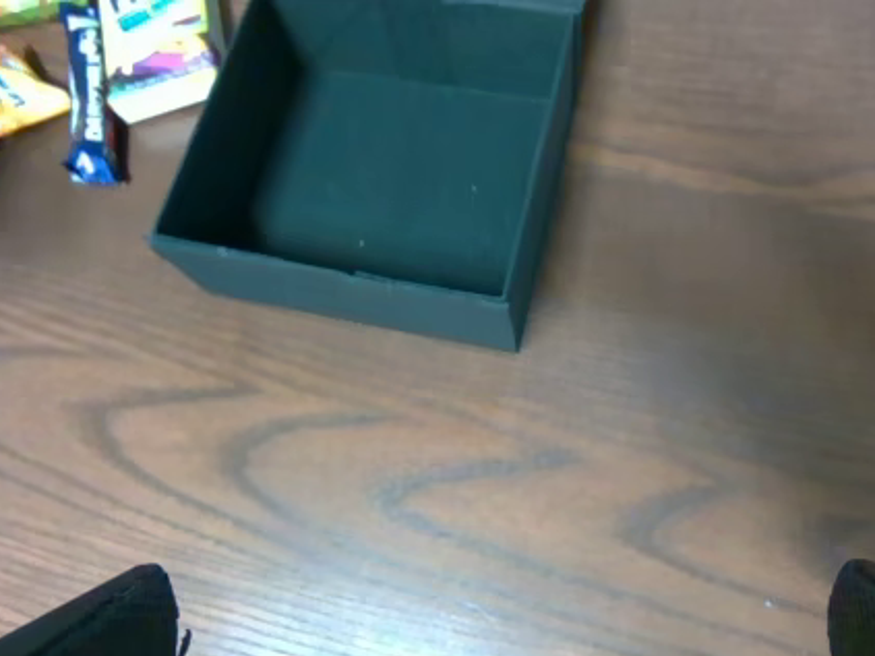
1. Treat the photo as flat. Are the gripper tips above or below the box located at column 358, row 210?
Below
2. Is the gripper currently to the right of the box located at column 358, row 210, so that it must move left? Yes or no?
Yes
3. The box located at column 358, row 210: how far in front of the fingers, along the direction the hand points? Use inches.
14.4in
